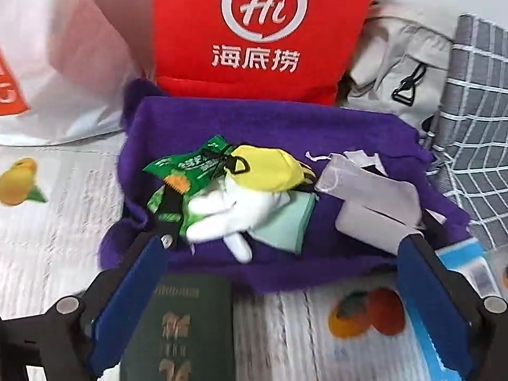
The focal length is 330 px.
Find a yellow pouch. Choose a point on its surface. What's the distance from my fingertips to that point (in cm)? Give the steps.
Where the fingertips would meet: pixel (280, 233), depth ≈ 13.1 cm
Yellow pouch: pixel (267, 172), depth ≈ 26.8 cm
Forward = object depth - fingertip depth = 26.8 - 13.1 = 13.7 cm
Right of the fingertips ≈ -1.1 cm
Down from the fingertips ≈ -1.5 cm
Straight-line distance = sqrt(forward^2 + right^2 + down^2) = sqrt(13.7^2 + (-1.1)^2 + (-1.5)^2) = 13.8 cm
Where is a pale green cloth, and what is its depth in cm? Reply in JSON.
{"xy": [286, 223], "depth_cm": 31.5}
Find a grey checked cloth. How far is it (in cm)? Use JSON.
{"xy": [494, 119], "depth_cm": 39.0}
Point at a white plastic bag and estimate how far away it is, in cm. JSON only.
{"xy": [14, 33], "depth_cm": 18.8}
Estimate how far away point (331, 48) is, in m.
0.357
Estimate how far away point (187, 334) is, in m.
0.184
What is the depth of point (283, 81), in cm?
38.2
